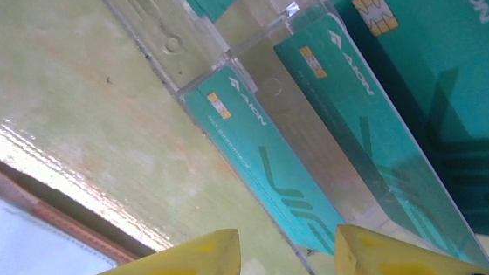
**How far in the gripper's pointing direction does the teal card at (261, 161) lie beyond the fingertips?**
In the gripper's forward direction, the gap from the tips to the teal card at (261, 161) measures 4.0 centimeters.

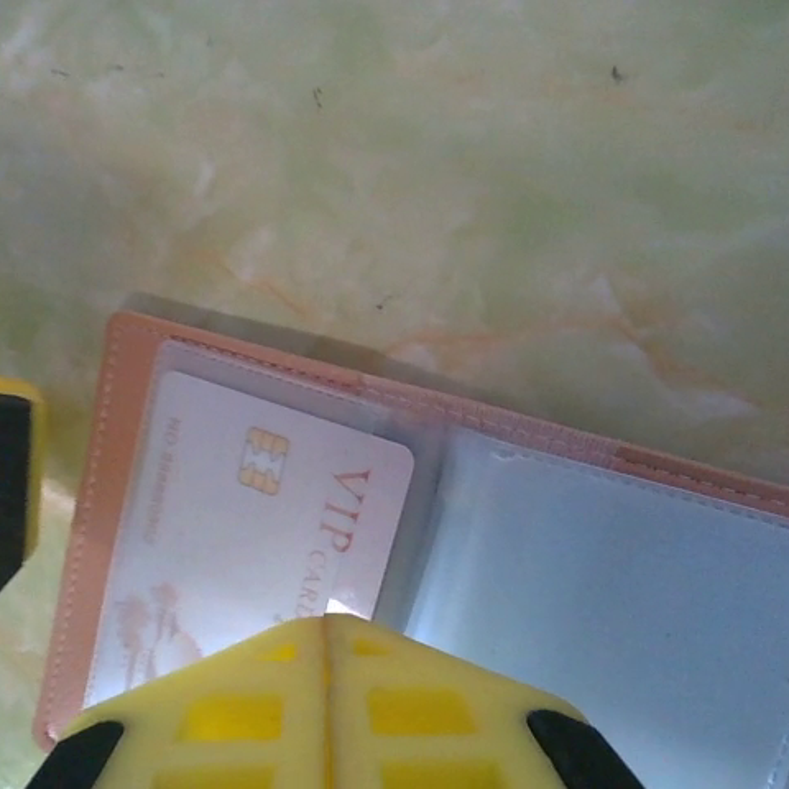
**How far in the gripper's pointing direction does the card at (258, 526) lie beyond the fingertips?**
In the gripper's forward direction, the gap from the tips to the card at (258, 526) measures 3.7 centimeters.

